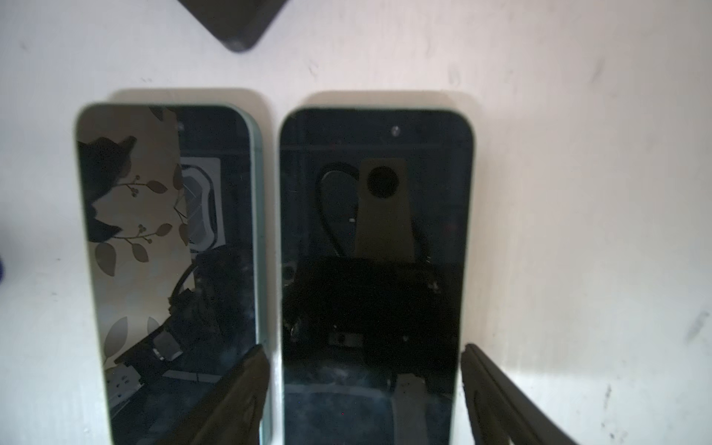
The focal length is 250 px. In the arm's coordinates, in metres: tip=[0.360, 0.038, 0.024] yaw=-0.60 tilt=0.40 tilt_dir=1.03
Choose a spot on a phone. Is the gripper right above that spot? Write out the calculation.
Phone: at (376, 231)
Where the gripper would land: (362, 348)
Gap right in the image ≈ 0.006 m
Gap up in the image ≈ 0.044 m
Image right, in the arm's axes = (cos(yaw), sin(yaw)) = (cos(-0.60), sin(-0.60)) = (0.825, -0.565)
Image up, in the arm's axes = (-sin(yaw), cos(yaw)) = (0.565, 0.825)
Move = gap right × image right + gap up × image up = 0.006 × (0.825, -0.565) + 0.044 × (0.565, 0.825) = (0.030, 0.033) m
New position = tip + move = (0.360, 0.038) + (0.030, 0.033) = (0.390, 0.071) m
Length of the move = √(0.030² + 0.033²) = 0.045 m
Lined up (within 0.02 m)? 0.045 ≥ 0.02, so no
